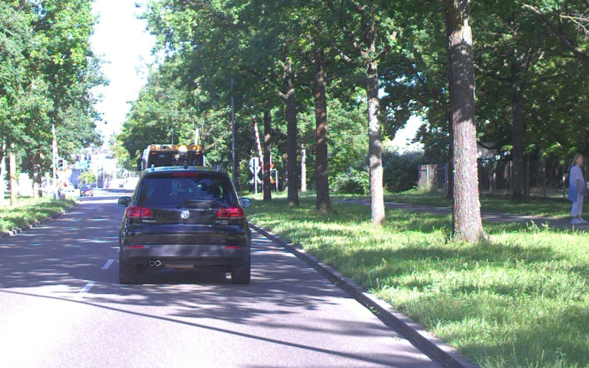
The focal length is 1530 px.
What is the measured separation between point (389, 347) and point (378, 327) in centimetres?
205

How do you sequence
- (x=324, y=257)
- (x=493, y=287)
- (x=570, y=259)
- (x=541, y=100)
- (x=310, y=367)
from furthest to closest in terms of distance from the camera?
1. (x=541, y=100)
2. (x=324, y=257)
3. (x=570, y=259)
4. (x=493, y=287)
5. (x=310, y=367)

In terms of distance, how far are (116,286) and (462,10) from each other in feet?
27.6

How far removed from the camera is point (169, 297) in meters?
19.3

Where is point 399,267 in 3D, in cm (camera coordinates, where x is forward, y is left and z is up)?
(2152, -147, -116)

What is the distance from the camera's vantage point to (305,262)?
26.9 m

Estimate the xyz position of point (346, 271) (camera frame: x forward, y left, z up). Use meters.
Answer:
(23.41, -0.79, -1.33)

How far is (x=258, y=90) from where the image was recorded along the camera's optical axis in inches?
2747

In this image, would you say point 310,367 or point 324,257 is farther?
point 324,257

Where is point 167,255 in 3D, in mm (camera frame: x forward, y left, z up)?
(20148, 1667, -945)

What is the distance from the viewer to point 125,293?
19817 millimetres

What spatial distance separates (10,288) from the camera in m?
21.5

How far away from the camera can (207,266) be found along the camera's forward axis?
20377mm

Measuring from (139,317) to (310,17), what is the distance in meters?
23.4

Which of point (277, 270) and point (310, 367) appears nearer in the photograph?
point (310, 367)

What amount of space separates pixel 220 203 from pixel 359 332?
18.0 feet

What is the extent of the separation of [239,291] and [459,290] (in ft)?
14.4

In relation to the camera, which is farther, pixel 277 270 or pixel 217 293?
pixel 277 270

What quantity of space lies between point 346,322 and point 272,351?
302cm

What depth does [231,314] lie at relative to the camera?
1706 cm

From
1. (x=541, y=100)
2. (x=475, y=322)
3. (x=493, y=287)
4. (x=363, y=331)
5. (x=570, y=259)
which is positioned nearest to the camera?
(x=475, y=322)

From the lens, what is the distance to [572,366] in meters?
10.3

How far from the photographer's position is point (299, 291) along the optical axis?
66.5ft
